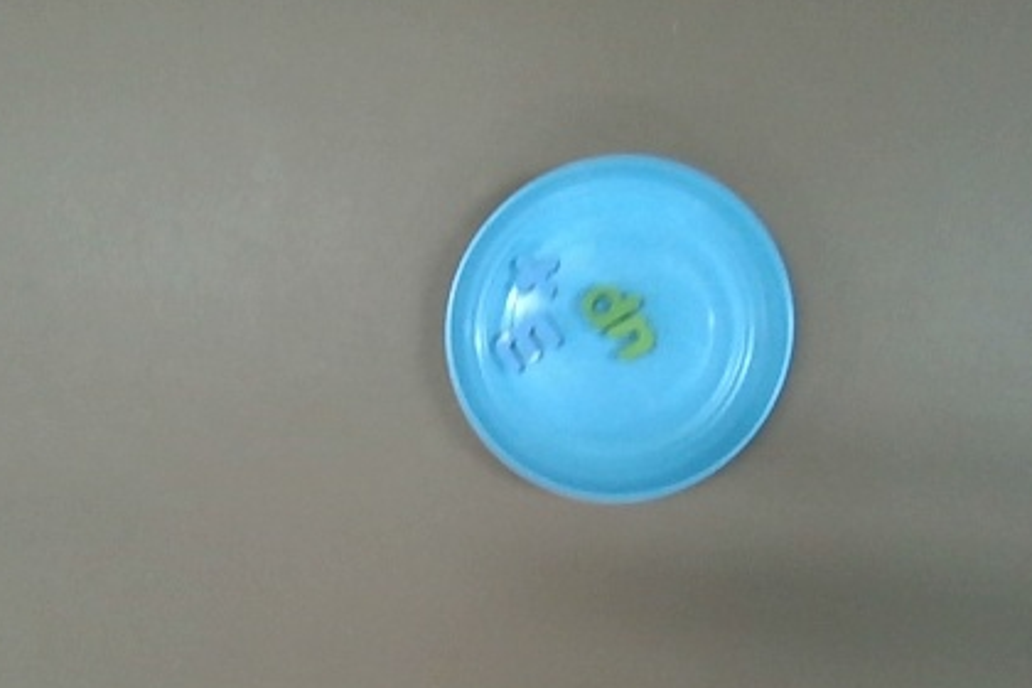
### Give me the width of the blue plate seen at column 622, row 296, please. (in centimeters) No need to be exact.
20 cm.

